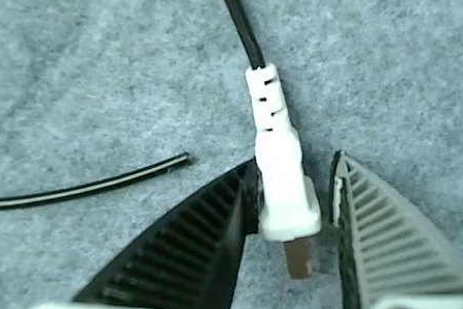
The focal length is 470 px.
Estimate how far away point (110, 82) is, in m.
0.12
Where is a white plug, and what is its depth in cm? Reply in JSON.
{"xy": [290, 215], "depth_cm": 11.4}
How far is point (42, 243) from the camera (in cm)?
13.5
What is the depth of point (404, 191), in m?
0.13
